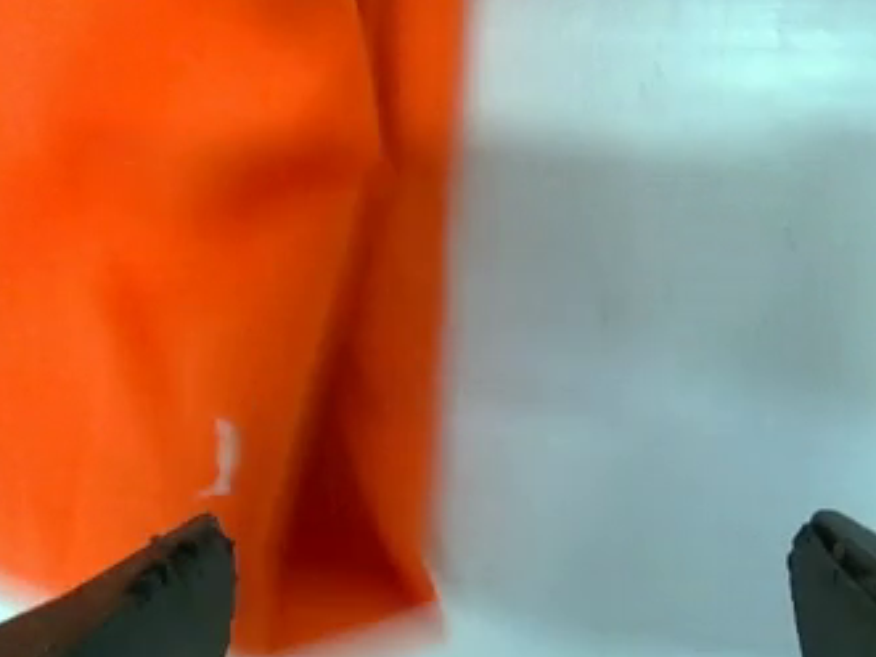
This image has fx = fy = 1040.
left or right from the gripper to the orange t-shirt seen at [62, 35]	left
forward end effector travel left to the orange t-shirt	87 mm
